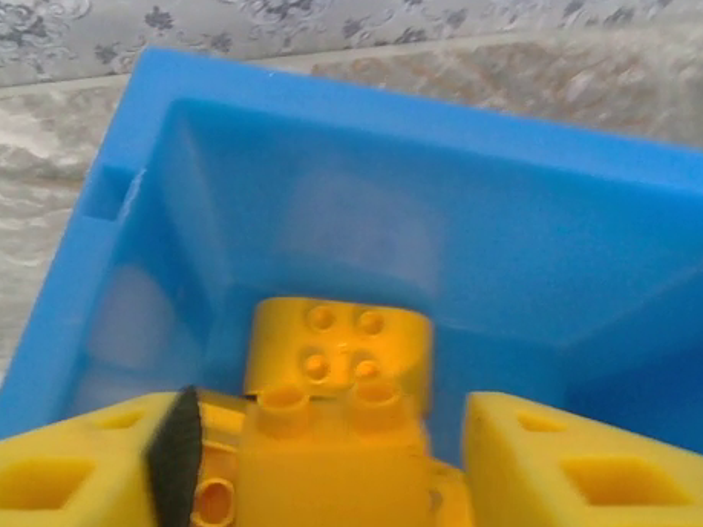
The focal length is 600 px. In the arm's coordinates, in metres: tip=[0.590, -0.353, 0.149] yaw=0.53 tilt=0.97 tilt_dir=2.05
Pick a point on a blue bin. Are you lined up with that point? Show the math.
Blue bin: pixel (604, 276)
Going straight down, the gripper lands at: (303, 486)
Gap right in the image ~ 0.077 m
Gap up in the image ~ 0.046 m
Image right, in the arm's axes = (cos(yaw), sin(yaw)) = (cos(0.53), sin(0.53)) = (0.863, 0.506)
Image up, in the arm's axes = (-sin(yaw), cos(yaw)) = (-0.506, 0.863)
Move = gap right * image right + gap up * image up = 0.077 * (0.863, 0.506) + 0.046 * (-0.506, 0.863) = (0.043, 0.079) m
Goal = tip + move = (0.590, -0.353) + (0.043, 0.079) = (0.633, -0.274) m
Length of the move = sqrt(0.043**2 + 0.079**2) = 0.090 m
Lined up (within 0.02 m)? 0.090 >= 0.02, so no
